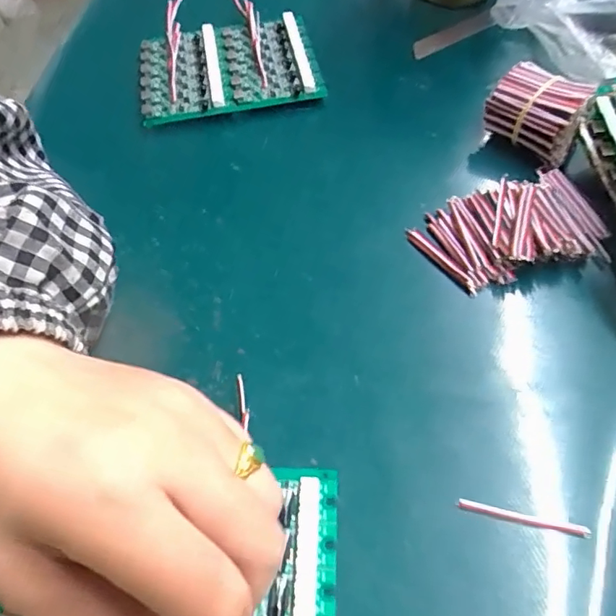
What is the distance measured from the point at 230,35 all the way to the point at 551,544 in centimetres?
38.5

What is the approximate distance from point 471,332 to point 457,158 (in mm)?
124

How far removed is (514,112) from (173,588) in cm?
29.0

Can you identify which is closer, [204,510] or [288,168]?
[204,510]

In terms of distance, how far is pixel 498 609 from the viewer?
182 millimetres

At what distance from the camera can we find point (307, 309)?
0.261m

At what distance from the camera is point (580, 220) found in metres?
0.265

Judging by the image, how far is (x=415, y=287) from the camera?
0.260 metres

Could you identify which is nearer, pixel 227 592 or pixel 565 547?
pixel 227 592

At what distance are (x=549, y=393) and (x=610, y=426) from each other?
0.027 metres

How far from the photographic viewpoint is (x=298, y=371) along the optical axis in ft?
0.789

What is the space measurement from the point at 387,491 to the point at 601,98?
23.6 centimetres

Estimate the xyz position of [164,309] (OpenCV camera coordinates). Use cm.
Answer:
(-7.5, 0.1, 26.2)

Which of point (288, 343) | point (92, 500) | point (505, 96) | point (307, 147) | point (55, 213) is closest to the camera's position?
point (92, 500)

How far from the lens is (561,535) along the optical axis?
19.3 cm

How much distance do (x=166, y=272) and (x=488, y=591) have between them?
0.213m

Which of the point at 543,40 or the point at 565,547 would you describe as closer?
the point at 565,547

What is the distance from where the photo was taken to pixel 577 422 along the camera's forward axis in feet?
0.719

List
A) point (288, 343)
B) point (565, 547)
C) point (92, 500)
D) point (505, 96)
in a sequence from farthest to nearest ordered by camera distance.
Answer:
point (505, 96), point (288, 343), point (565, 547), point (92, 500)

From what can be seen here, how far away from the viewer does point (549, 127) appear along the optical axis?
0.278 m

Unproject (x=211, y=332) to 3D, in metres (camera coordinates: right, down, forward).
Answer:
(-0.049, 0.013, 0.255)

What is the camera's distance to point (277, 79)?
1.157ft

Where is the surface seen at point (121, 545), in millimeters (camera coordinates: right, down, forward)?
(-48, 60, 127)
